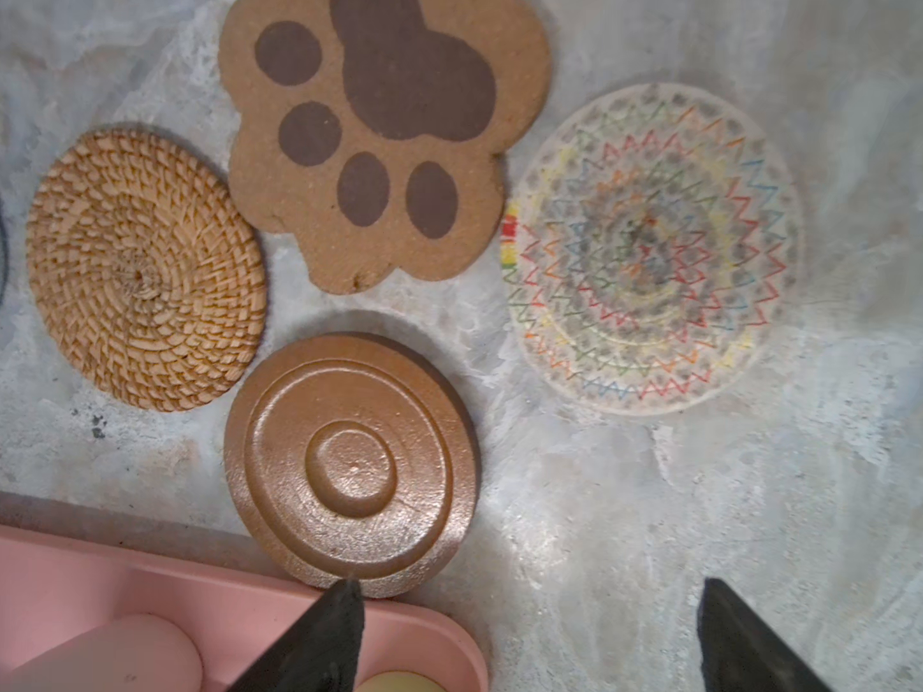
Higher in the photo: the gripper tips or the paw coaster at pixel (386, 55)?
The paw coaster at pixel (386, 55)
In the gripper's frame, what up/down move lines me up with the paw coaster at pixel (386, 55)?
Up: 10.8 cm
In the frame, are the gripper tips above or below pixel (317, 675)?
Above
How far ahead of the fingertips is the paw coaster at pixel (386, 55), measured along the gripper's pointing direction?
12.1 cm
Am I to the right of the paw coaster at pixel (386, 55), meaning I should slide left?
Yes
